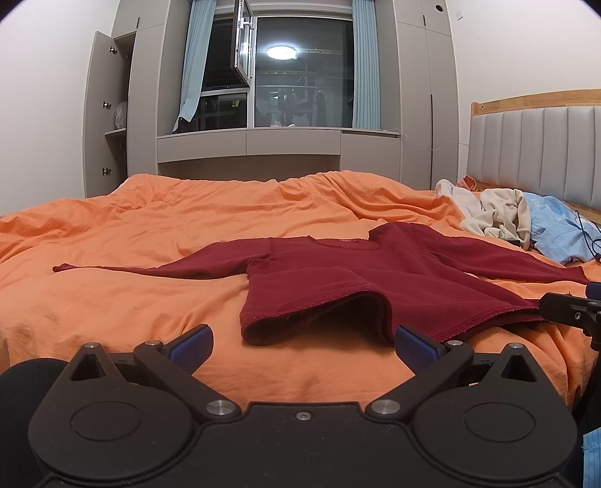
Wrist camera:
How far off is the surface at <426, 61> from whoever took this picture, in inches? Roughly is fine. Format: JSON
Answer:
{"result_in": 67}
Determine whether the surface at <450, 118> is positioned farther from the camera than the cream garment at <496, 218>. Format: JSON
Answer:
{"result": true}
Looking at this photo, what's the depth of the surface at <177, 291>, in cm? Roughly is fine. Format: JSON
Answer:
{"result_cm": 29}
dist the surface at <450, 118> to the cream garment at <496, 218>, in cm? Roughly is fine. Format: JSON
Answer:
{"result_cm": 161}
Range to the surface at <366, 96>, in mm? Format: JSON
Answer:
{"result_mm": 2169}
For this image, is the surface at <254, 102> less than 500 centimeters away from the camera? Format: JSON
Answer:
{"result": true}
